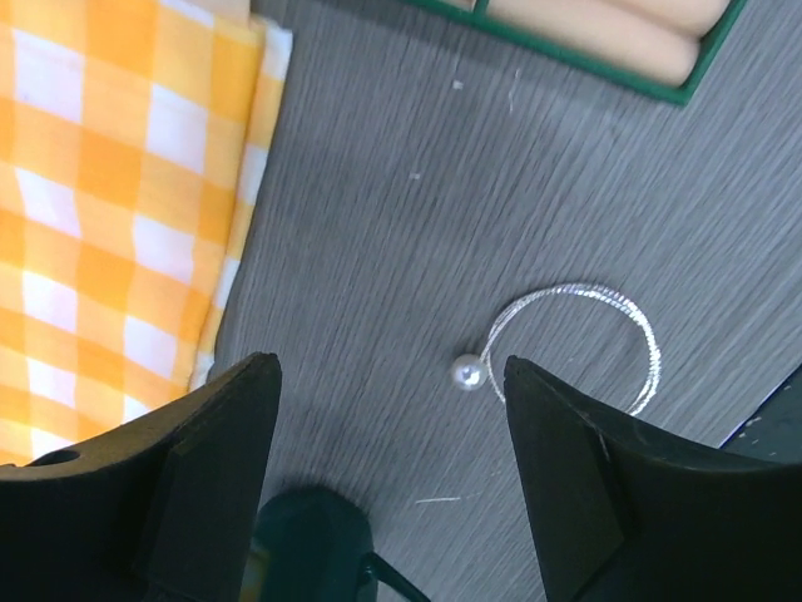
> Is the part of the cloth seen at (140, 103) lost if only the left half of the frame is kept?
no
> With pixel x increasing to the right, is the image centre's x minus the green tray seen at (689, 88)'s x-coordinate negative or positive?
negative
